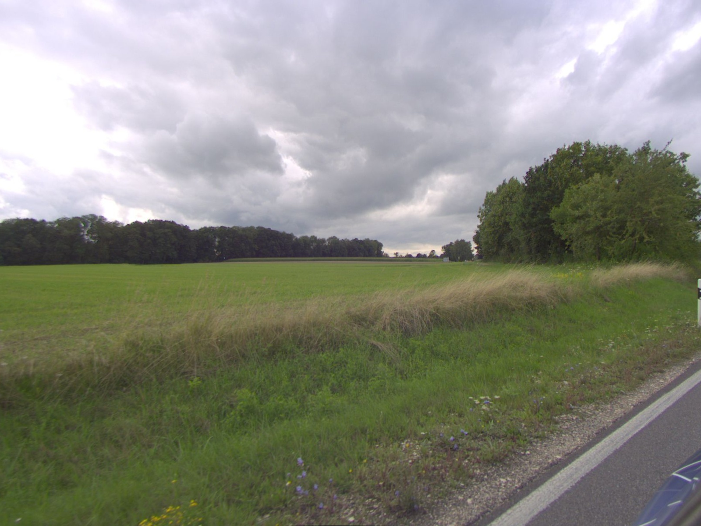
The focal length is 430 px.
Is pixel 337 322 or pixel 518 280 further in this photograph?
pixel 518 280

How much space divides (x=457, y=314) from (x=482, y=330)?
1.85 feet

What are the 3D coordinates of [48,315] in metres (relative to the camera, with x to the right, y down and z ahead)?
(-6.70, 1.13, 9.47)

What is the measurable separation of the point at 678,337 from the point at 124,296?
1529 centimetres

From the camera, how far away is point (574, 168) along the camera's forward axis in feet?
120

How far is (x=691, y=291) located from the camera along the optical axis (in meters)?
18.7

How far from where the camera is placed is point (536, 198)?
132 feet

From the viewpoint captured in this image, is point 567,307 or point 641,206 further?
point 641,206

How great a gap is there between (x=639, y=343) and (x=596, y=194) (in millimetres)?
28060

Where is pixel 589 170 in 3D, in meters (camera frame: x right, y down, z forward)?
(20.56, -7.66, 38.02)

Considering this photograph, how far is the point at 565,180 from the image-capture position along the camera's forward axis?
129ft

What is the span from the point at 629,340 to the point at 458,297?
3307mm

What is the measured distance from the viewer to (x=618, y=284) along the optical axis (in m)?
15.1

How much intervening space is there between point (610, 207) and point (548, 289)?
23.6m

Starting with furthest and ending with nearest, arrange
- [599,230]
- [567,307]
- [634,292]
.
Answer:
[599,230], [634,292], [567,307]

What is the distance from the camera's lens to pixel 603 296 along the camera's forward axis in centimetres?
1359

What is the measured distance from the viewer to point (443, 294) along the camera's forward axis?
9.15 metres

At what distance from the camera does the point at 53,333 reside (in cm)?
731

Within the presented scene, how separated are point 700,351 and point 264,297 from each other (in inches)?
406

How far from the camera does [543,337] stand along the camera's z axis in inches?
357

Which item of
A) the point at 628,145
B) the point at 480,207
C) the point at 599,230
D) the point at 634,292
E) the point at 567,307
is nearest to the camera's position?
the point at 567,307

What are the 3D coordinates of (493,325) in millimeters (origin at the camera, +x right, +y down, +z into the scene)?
(2905, 1224, 8973)
